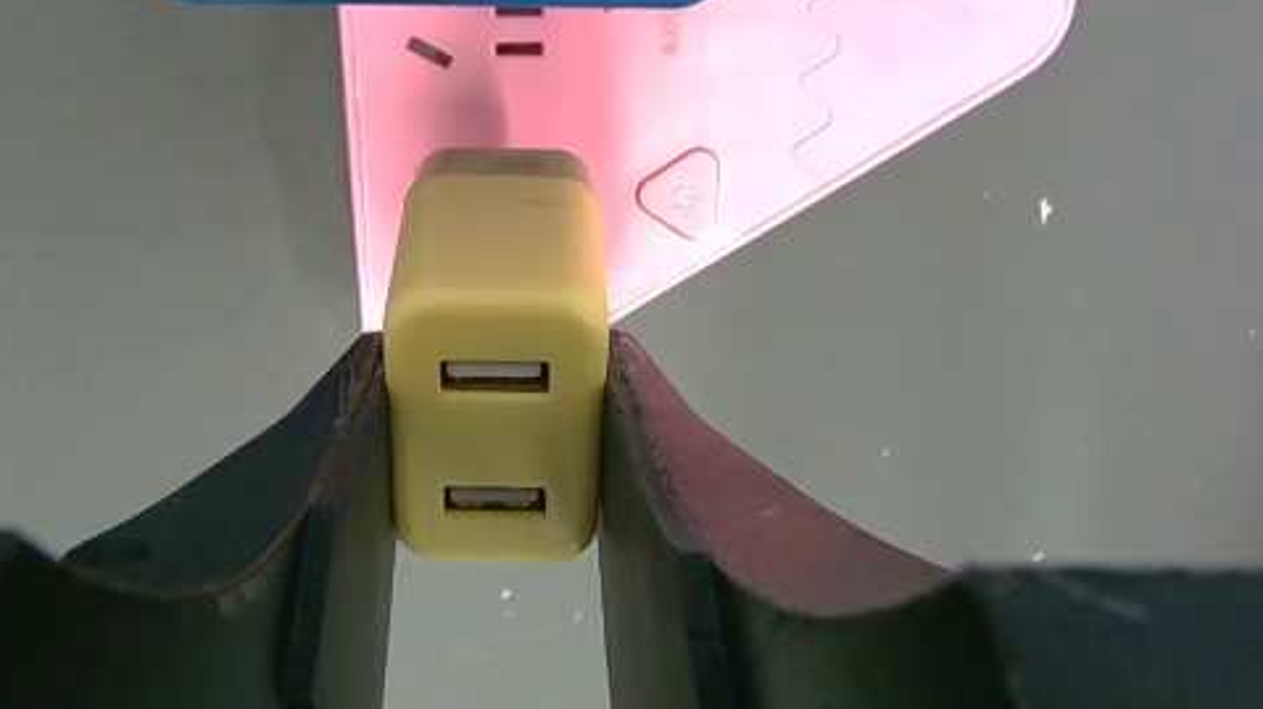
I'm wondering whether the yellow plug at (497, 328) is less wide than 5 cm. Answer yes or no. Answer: yes
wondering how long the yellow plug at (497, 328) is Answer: Estimated 5.5 cm.
